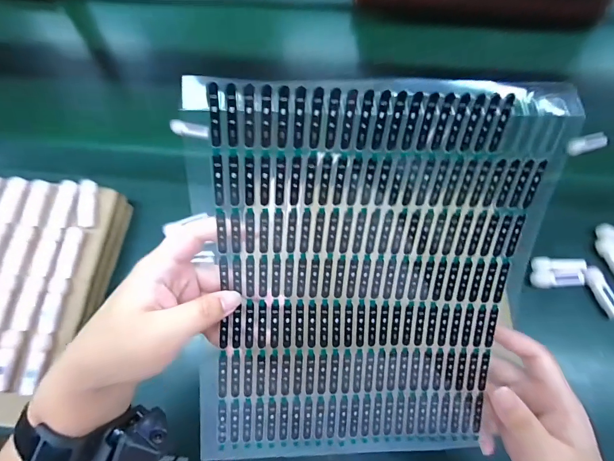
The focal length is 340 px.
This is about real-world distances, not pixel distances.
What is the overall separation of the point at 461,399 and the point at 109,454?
0.26 metres

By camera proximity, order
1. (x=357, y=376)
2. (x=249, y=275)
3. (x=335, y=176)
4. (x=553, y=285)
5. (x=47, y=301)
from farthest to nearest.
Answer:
(x=553, y=285)
(x=47, y=301)
(x=357, y=376)
(x=249, y=275)
(x=335, y=176)

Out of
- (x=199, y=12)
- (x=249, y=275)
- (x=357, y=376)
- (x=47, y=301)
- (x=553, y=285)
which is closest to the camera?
(x=249, y=275)

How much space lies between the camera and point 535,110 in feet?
0.66

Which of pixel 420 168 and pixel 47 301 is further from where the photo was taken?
pixel 47 301

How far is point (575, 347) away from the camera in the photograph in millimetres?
473

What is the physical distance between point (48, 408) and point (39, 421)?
1.0cm

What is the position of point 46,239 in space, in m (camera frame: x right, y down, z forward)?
(-0.343, 0.011, 0.422)

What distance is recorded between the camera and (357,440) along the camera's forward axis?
26.5 cm

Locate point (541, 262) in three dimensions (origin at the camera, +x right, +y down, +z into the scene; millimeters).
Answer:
(314, 41, 475)

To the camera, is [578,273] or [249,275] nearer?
[249,275]

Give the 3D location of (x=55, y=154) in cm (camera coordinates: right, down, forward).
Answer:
(-44.0, -13.4, 55.8)

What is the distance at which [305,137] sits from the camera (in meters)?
0.19

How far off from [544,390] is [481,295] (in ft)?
0.30

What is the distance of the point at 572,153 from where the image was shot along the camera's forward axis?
568mm

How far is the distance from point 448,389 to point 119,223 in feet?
1.45

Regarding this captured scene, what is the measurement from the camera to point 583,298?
18.27 inches

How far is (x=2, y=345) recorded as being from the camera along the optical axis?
0.37 meters

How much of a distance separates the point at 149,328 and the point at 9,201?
398 millimetres

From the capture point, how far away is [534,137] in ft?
0.68

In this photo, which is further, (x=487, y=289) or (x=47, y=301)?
(x=47, y=301)

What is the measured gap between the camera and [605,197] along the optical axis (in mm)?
563

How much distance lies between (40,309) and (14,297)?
3.8cm
